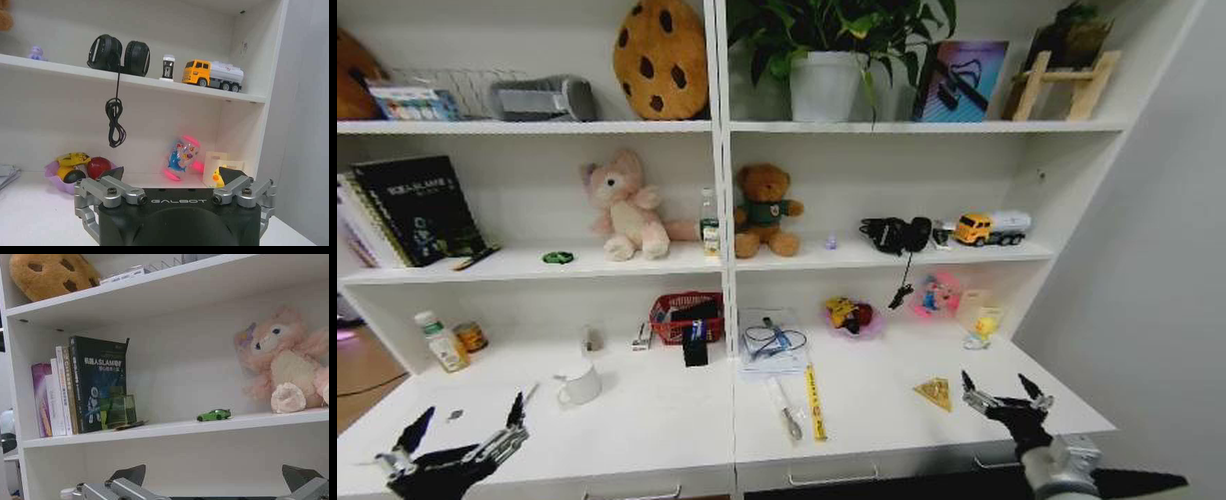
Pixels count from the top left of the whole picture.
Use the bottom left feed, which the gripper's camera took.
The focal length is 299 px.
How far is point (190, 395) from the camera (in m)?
0.892
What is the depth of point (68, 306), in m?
0.757
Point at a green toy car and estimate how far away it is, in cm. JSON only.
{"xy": [213, 415], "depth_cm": 68.0}
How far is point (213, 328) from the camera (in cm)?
86.5
